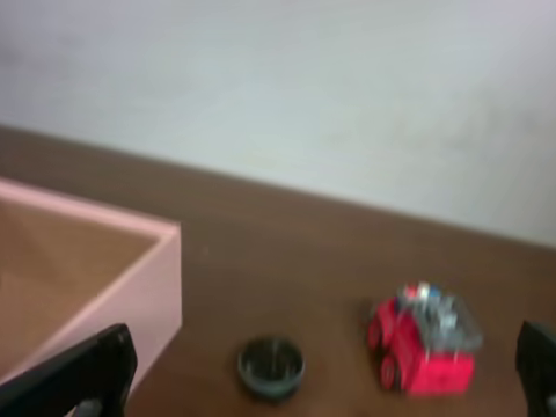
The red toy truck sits 8.2 in from the gripper's fingertips.
